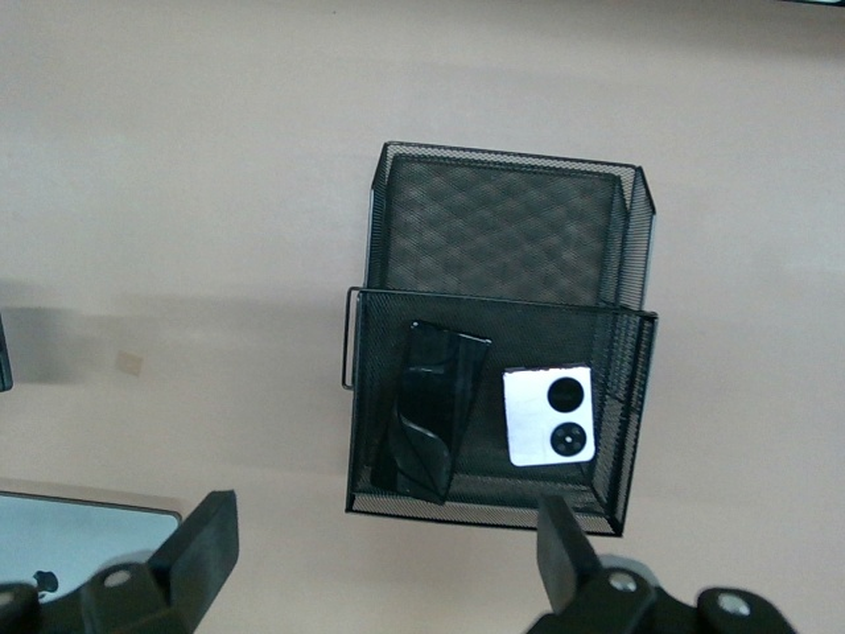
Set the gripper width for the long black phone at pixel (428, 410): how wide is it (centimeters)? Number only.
6.7
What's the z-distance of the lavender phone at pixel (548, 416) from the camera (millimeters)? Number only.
443
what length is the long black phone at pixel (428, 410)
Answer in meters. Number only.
0.153
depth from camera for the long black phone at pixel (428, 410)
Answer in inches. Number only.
17.6
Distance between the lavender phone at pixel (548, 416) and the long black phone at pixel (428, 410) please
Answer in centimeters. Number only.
10.4
